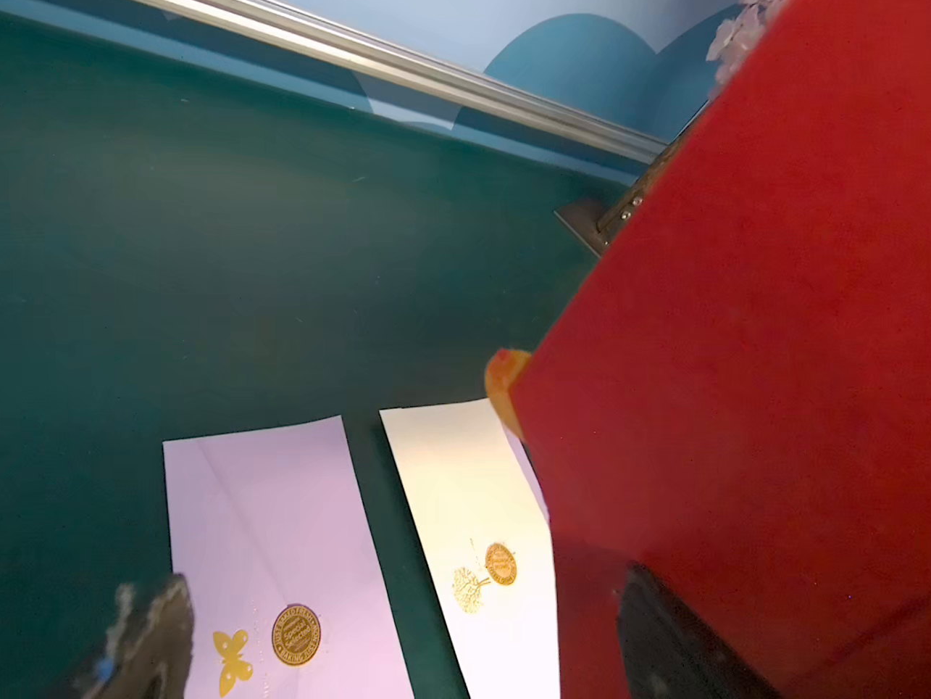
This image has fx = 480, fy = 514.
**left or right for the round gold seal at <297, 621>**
left

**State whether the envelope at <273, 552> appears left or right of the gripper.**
left

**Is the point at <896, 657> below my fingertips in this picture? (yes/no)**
Yes.

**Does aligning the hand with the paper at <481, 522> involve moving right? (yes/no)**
Yes.

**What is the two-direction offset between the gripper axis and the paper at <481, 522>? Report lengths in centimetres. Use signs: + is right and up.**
5.1, -18.3

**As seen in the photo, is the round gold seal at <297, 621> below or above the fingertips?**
Below.

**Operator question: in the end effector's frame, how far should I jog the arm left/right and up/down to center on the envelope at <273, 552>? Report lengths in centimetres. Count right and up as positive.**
-7.2, -14.4

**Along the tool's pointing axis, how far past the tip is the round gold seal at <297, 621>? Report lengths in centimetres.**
9.2

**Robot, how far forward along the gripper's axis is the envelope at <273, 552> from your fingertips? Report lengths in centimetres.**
11.7

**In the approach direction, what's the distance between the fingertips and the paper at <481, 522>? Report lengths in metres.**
0.168

